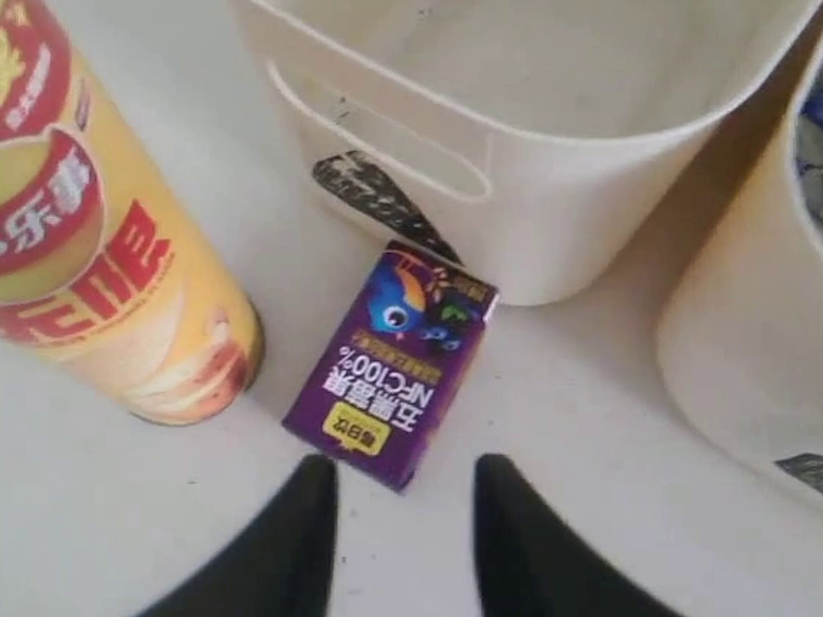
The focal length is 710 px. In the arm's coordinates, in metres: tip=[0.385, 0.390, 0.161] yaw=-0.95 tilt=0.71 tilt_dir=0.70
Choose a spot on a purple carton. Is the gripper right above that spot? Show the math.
Purple carton: at (374, 402)
Where the gripper would land: (429, 541)
Offset right in the image ≈ -0.020 m
Offset up in the image ≈ 0.048 m
Image right, in the arm's axes = (cos(yaw), sin(yaw)) = (cos(-0.95), sin(-0.95)) = (0.582, -0.813)
Image up, in the arm's axes = (-sin(yaw), cos(yaw)) = (0.813, 0.582)
Move = offset right × image right + offset up × image up = -0.020 × (0.582, -0.813) + 0.048 × (0.813, 0.582) = (0.027, 0.044) m
Goal = tip + move = (0.385, 0.390) + (0.027, 0.044) = (0.412, 0.434) m
Length of the move = √(0.027² + 0.044²) = 0.052 m
Lined up (within 0.02 m)? 0.052 ≥ 0.02, so no
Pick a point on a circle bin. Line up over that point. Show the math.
Circle bin: at (507, 135)
Where the gripper would land: (429, 541)
Offset right in the image ≈ 0.020 m
Offset up in the image ≈ 0.085 m
Image right, in the arm's axes = (cos(yaw), sin(yaw)) = (cos(-0.95), sin(-0.95)) = (0.582, -0.813)
Image up, in the arm's axes = (-sin(yaw), cos(yaw)) = (0.813, 0.582)
Move = offset right × image right + offset up × image up = 0.020 × (0.582, -0.813) + 0.085 × (0.813, 0.582) = (0.081, 0.033) m
Goal = tip + move = (0.385, 0.390) + (0.081, 0.033) = (0.466, 0.423) m
Length of the move = √(0.081² + 0.033²) = 0.087 m
Lined up before moving (within 0.02 m)? 0.087 ≥ 0.02, so no
